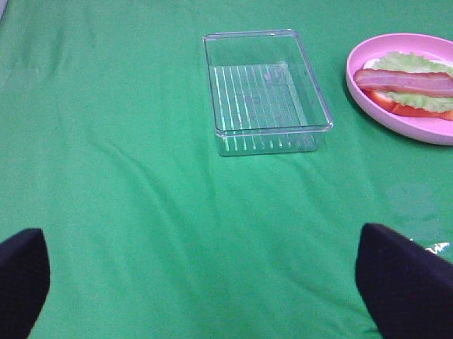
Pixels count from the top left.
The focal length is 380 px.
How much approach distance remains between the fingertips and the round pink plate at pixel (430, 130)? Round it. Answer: 0.32 meters
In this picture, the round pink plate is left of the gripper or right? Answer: right
